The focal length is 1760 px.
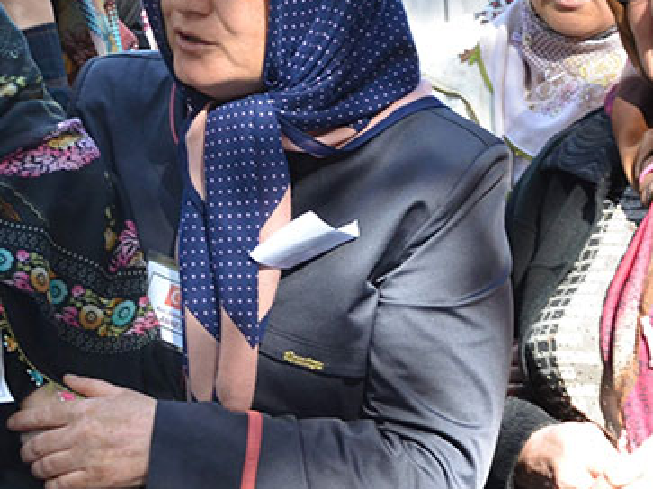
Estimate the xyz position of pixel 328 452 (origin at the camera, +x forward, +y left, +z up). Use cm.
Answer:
(241, 0, -28)

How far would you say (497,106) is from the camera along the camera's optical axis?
3.78m

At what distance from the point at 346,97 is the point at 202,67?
226mm

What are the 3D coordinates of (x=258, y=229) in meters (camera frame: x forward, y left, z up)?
(2.51, 0.10, 0.02)

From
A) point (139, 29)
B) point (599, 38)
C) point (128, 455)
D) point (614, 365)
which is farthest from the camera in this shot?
point (139, 29)

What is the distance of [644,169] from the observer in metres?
3.01

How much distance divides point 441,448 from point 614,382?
55 cm

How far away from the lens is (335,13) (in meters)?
2.55

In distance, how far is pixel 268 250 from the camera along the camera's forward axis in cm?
248

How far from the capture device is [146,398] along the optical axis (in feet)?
7.81

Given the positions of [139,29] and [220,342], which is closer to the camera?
[220,342]

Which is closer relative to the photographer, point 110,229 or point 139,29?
point 110,229

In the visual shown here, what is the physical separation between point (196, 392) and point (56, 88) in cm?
62

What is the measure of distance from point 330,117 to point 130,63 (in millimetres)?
510

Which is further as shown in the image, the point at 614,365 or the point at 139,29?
the point at 139,29

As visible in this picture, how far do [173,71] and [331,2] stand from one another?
11.2 inches

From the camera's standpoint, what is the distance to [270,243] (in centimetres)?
248

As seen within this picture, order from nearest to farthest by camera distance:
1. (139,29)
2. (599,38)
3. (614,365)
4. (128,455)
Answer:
(128,455) < (614,365) < (599,38) < (139,29)

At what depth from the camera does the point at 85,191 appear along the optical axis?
2.50 meters

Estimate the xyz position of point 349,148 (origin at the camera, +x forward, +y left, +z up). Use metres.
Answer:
(2.56, -0.03, 0.14)

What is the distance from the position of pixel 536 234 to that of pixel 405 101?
0.61 meters

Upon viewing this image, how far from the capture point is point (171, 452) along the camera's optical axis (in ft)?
7.67

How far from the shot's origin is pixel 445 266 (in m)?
2.51
